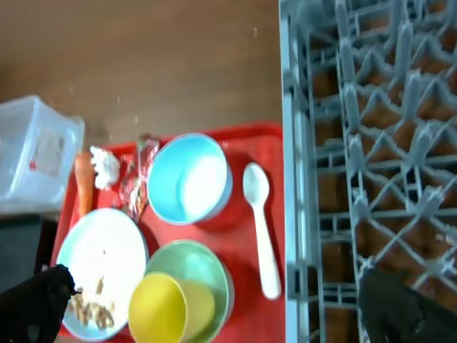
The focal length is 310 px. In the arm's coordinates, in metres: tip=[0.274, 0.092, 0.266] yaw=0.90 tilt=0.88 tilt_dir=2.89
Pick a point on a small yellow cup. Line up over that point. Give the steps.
Small yellow cup: at (172, 303)
Where the gripper would land: (326, 284)
Gap right in the picture ≈ -0.159 m
Gap up in the picture ≈ -0.022 m
Picture right, in the arm's axes = (cos(yaw), sin(yaw)) = (cos(0.90), sin(0.90)) = (0.622, 0.783)
Picture up, in the arm's axes = (-sin(yaw), cos(yaw)) = (-0.783, 0.622)
Move = gap right * picture right + gap up * picture up = -0.159 * (0.622, 0.783) + (-0.022) * (-0.783, 0.622) = (-0.082, -0.138) m
New position = tip + move = (0.274, 0.092) + (-0.082, -0.138) = (0.192, -0.046) m
Length of the move = sqrt((-0.082)^2 + (-0.138)^2) = 0.161 m
Lined up to begin with (within 0.02 m)? 0.161 >= 0.02, so no
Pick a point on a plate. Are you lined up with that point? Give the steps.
Plate: at (103, 252)
Where the gripper would land: (326, 284)
Gap right in the picture ≈ -0.322 m
Gap up in the picture ≈ 0.043 m
Picture right, in the arm's axes = (cos(yaw), sin(yaw)) = (cos(0.90), sin(0.90)) = (0.622, 0.783)
Picture up, in the arm's axes = (-sin(yaw), cos(yaw)) = (-0.783, 0.622)
Move = gap right * picture right + gap up * picture up = -0.322 * (0.622, 0.783) + 0.043 * (-0.783, 0.622) = (-0.234, -0.225) m
New position = tip + move = (0.274, 0.092) + (-0.234, -0.225) = (0.040, -0.133) m
Length of the move = sqrt((-0.234)^2 + (-0.225)^2) = 0.325 m
Lined up (within 0.02 m)? 0.325 >= 0.02, so no
